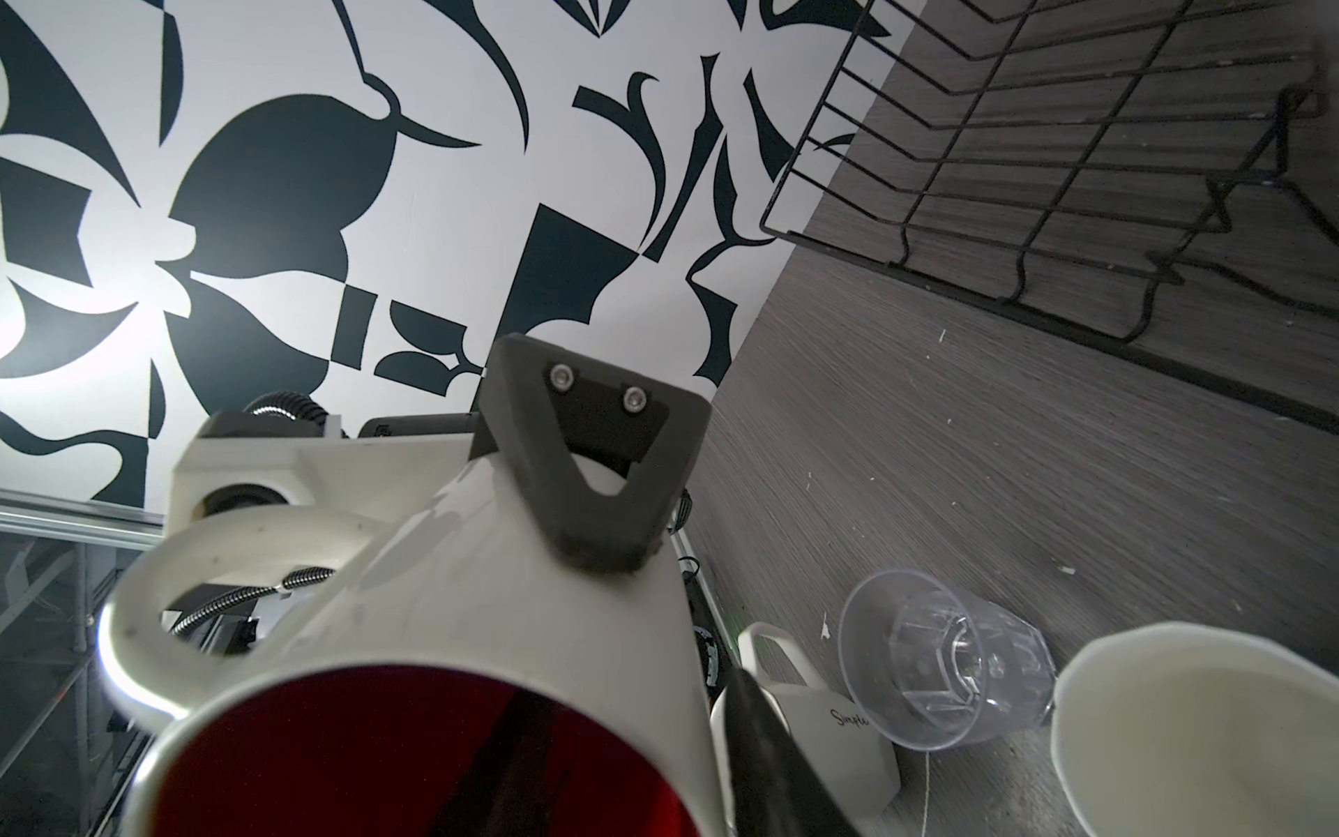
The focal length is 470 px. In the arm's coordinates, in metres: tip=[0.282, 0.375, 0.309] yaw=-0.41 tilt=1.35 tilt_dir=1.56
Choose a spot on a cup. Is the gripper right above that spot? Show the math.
Cup: pixel (1197, 716)
Going straight down, the gripper lands at: (1090, 744)
Offset right in the image ≈ 0.018 m
Offset up in the image ≈ 0.010 m
Image right, in the arm's axes = (cos(yaw), sin(yaw)) = (cos(-0.41), sin(-0.41)) = (0.917, -0.399)
Image up, in the arm's axes = (-sin(yaw), cos(yaw)) = (0.399, 0.917)
Move = offset right × image right + offset up × image up = 0.018 × (0.917, -0.399) + 0.010 × (0.399, 0.917) = (0.020, 0.002) m
New position = tip + move = (0.282, 0.375) + (0.020, 0.002) = (0.302, 0.377) m
Length of the move = √(0.020² + 0.002²) = 0.02010 m
Lined up (within 0.02 m)? 0.02010 ≥ 0.02, so no
